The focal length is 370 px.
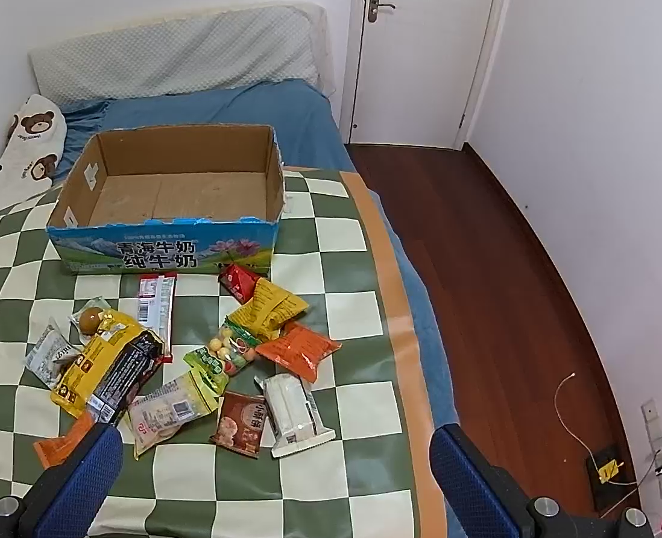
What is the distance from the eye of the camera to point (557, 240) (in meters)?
1.613

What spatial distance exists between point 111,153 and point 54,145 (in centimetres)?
125.7

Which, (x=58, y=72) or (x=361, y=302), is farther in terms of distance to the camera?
(x=58, y=72)

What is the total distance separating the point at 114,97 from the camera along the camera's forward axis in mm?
1697

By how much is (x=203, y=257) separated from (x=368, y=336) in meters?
0.273

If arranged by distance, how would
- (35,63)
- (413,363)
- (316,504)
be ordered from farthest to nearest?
1. (35,63)
2. (413,363)
3. (316,504)

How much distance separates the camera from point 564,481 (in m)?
1.130

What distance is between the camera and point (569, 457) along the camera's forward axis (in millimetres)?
1193

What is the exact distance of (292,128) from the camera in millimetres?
1705

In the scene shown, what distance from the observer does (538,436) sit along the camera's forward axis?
1243mm

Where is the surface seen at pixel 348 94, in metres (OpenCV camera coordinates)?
(0.129, -0.991, 1.961)

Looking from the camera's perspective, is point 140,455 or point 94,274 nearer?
point 140,455

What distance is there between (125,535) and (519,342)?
161.2cm

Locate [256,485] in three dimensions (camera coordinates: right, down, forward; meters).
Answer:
(-0.085, 0.261, 0.390)

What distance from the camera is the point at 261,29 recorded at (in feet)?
5.445

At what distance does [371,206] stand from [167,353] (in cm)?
45.8

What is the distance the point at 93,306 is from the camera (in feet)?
1.620

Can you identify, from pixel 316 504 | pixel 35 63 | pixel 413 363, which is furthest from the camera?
pixel 35 63

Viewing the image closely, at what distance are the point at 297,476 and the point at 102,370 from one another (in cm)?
30.3

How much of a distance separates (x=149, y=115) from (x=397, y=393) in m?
1.864

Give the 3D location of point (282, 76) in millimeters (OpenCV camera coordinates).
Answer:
(-228, -1074, 1863)

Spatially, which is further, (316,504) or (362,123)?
(362,123)

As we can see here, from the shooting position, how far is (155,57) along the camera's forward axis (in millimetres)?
1642
